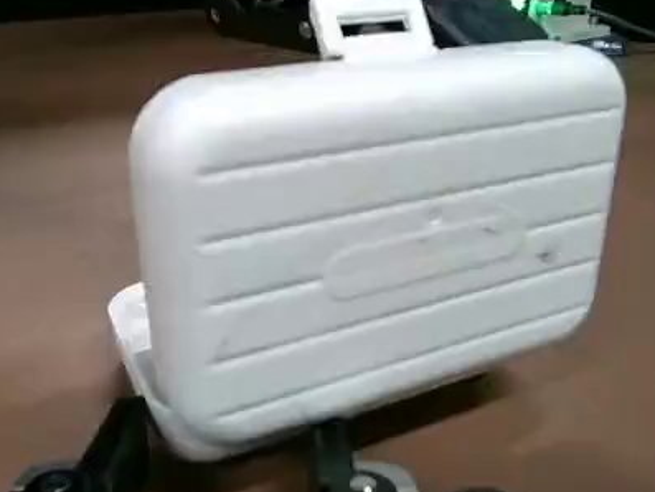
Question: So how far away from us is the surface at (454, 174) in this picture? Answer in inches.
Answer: Close to 5.0 inches.

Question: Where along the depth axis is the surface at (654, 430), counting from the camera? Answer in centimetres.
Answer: Depth: 17.9 centimetres.

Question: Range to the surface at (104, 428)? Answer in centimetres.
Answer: Around 13.1 centimetres.

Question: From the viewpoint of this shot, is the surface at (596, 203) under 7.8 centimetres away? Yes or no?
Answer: no

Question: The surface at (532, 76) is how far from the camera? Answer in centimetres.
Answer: 13.0 centimetres from the camera.

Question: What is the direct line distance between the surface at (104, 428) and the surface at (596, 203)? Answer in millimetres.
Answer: About 117 millimetres, straight-line.

